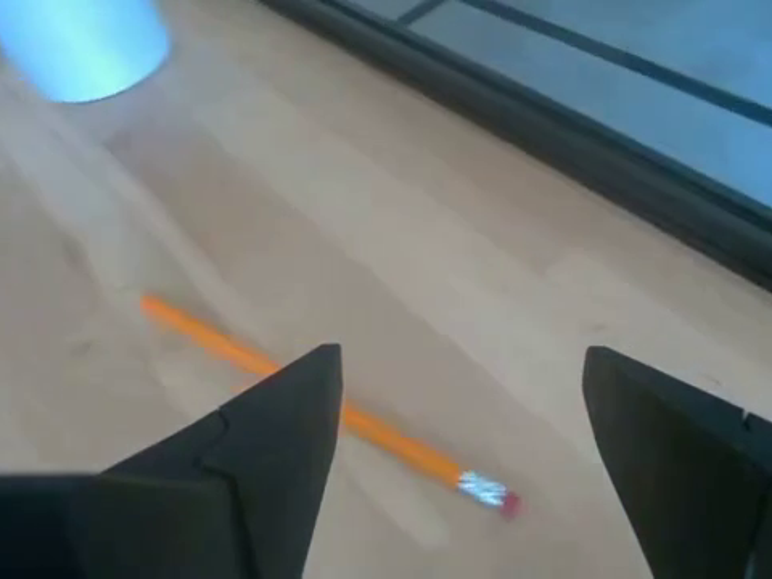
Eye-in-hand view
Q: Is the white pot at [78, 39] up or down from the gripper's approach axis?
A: up
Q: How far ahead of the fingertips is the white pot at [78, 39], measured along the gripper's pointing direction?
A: approx. 23.4 centimetres
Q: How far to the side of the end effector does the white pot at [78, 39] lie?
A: 21.0 centimetres to the left
